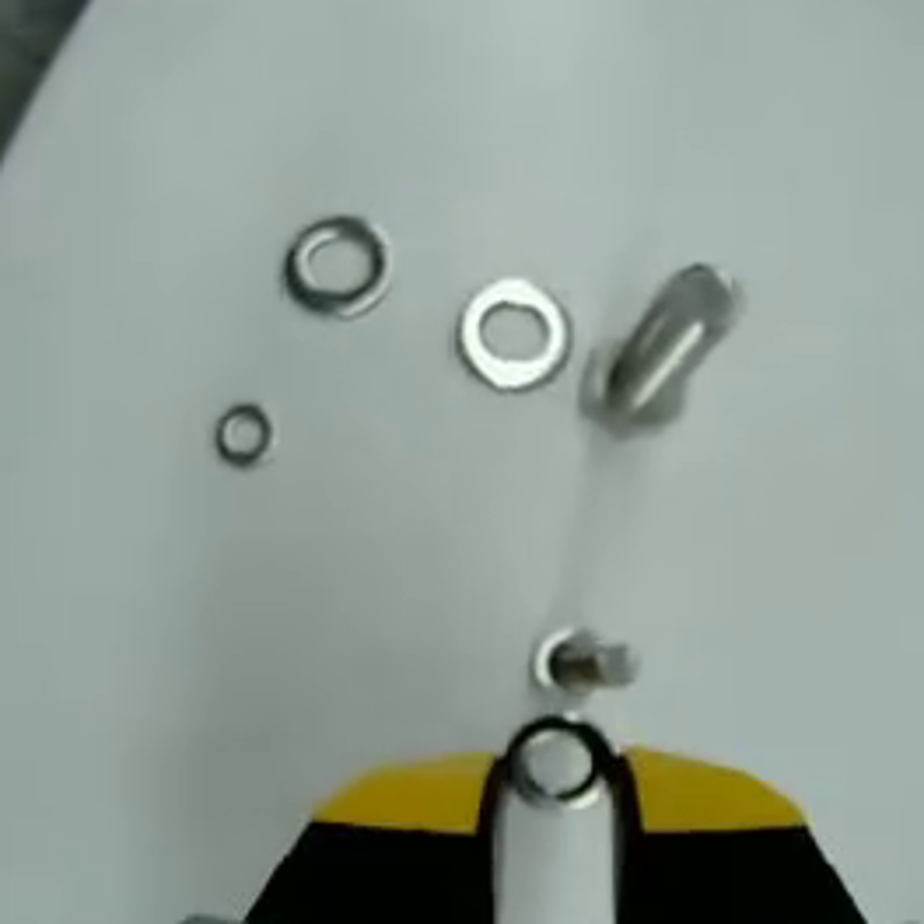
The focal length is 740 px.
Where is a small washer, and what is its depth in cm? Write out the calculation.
Position in the image: (502, 372)
Edges: (476, 297), (552, 374)
Size in the image = √((552 - 476)² + (374 - 297)²) = 108 px
Actual size ≈ 3.5 cm
Depth = focal length · actual size / size in the image = 740 · 3.5 / 108 = 24.0 cm
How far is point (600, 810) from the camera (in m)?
0.19
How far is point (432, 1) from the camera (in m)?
0.28
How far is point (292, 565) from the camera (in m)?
0.20
